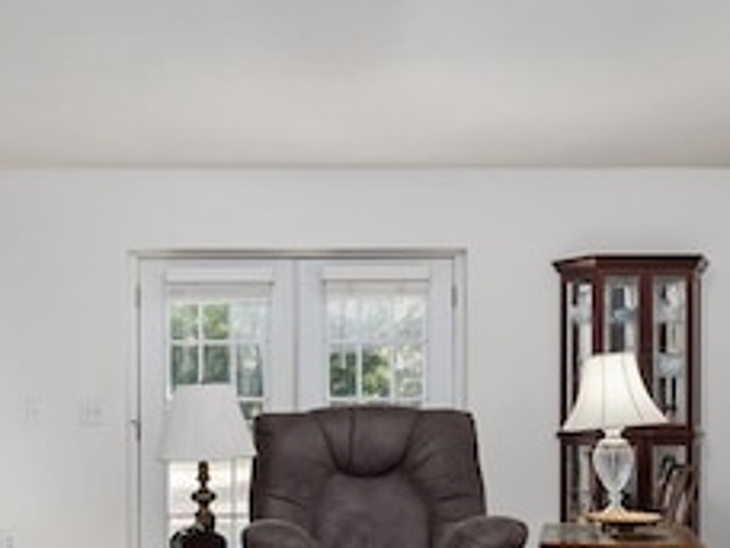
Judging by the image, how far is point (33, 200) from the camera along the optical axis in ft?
17.7

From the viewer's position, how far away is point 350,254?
216 inches

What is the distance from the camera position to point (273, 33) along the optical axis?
4.34m

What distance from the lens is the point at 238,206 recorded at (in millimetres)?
5465

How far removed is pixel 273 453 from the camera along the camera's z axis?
12.7 feet

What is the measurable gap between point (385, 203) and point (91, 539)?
92.3 inches

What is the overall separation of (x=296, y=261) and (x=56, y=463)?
1.65 meters

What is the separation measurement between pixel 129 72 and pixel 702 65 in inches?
96.9

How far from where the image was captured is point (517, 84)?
15.6 ft

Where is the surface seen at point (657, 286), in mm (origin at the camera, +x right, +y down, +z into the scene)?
(1447, 87, 5271)

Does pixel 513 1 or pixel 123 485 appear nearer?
pixel 513 1

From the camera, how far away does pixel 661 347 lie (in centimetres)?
523

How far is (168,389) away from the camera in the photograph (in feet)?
17.6

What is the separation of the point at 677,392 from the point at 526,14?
2.06m

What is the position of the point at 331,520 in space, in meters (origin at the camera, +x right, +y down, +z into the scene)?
(-0.13, 0.94, 3.80)

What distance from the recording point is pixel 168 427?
3.41 metres

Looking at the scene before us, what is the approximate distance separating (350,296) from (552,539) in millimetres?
2229

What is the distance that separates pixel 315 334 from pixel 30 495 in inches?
67.4

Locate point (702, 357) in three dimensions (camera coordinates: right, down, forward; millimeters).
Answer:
(1747, 456, 5478)
